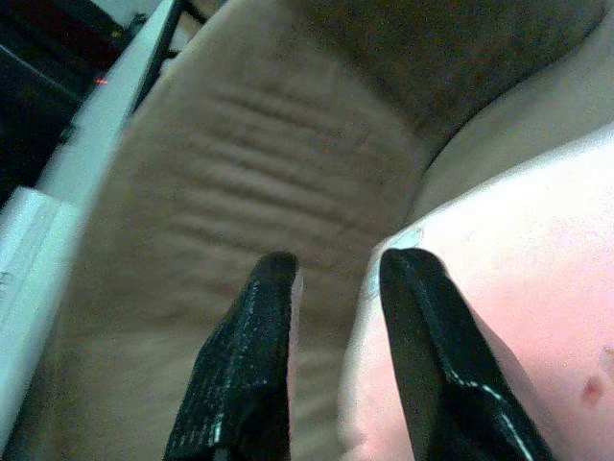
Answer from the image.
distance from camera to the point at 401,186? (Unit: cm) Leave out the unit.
54.5

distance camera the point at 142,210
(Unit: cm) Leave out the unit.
45.2

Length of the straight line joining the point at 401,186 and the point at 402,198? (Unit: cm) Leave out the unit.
1.6

